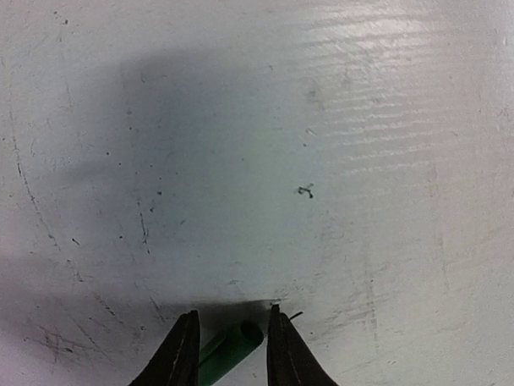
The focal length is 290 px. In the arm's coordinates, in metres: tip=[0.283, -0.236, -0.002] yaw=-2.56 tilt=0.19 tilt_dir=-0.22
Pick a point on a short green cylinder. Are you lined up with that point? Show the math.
Short green cylinder: pixel (226, 356)
Spot straight below the gripper: (237, 322)
Gap right in the image: about -0.002 m
Gap up in the image: about -0.013 m
Image right, in the arm's axes = (cos(yaw), sin(yaw)) = (cos(-2.56), sin(-2.56)) = (-0.836, -0.549)
Image up, in the arm's axes = (-sin(yaw), cos(yaw)) = (0.549, -0.836)
Move = gap right * image right + gap up * image up = -0.002 * (-0.836, -0.549) + (-0.013) * (0.549, -0.836) = (-0.005, 0.012) m
New position = tip + move = (0.283, -0.236) + (-0.005, 0.012) = (0.278, -0.224) m
Length of the move = sqrt((-0.005)^2 + 0.012^2) = 0.013 m
Lined up (within 0.02 m)? 0.013 < 0.02, so yes
